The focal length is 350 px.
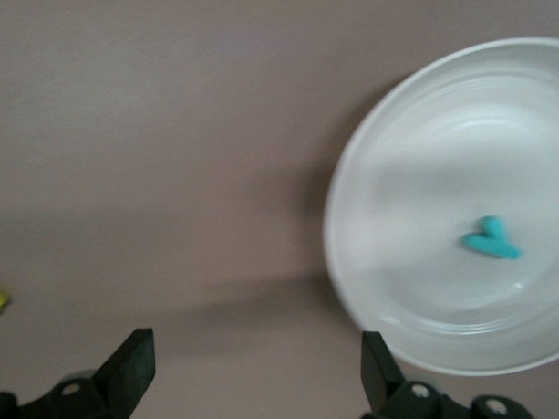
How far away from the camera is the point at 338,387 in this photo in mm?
252

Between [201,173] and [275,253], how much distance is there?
0.069 meters

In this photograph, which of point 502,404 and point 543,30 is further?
point 543,30

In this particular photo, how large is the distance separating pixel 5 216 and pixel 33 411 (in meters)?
0.171

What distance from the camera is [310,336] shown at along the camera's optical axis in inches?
9.59

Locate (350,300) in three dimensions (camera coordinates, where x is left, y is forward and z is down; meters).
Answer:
(-0.043, 0.213, 0.055)

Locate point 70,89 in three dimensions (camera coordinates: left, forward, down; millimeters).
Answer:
(124, 210, -72)

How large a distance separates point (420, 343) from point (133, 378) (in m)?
0.177

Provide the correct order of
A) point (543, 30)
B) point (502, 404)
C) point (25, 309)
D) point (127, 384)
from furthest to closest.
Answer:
1. point (25, 309)
2. point (543, 30)
3. point (127, 384)
4. point (502, 404)

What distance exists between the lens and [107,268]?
0.770ft

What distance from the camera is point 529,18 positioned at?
19.8cm

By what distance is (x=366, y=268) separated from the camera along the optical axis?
0.222m

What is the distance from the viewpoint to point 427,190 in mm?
215

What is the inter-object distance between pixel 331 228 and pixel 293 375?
12.0cm

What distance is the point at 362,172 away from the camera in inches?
8.13

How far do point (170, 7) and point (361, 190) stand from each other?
0.496 ft

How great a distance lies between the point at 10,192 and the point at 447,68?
270mm

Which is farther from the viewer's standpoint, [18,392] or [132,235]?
[18,392]

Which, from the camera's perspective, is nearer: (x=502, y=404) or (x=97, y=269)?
(x=502, y=404)

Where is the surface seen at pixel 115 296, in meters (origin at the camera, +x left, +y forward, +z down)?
(0.111, 0.239, 0.059)

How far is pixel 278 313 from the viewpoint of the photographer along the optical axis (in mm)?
240

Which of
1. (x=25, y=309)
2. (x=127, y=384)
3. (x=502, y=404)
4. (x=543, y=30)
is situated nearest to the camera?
(x=502, y=404)

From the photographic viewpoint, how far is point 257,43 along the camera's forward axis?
0.203 metres
